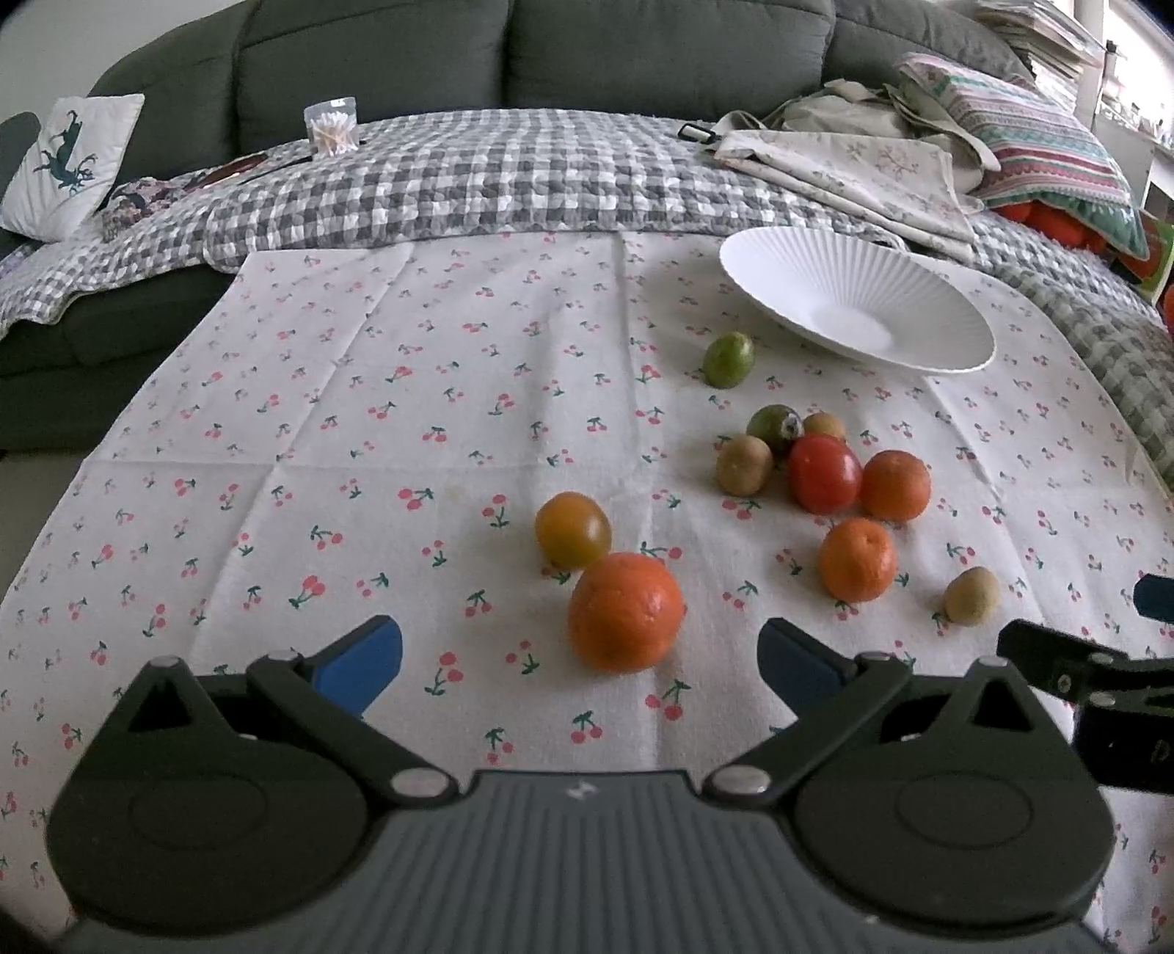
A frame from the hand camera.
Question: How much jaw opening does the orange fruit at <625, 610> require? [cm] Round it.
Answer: 4 cm

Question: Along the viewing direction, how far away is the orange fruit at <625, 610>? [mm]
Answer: 172 mm

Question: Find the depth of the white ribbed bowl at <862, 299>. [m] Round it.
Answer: 0.38 m

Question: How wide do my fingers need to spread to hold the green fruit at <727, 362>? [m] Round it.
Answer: 0.03 m

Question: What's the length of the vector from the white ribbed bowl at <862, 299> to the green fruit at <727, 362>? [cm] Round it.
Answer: 19 cm

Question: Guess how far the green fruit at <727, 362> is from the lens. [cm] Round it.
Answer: 30 cm

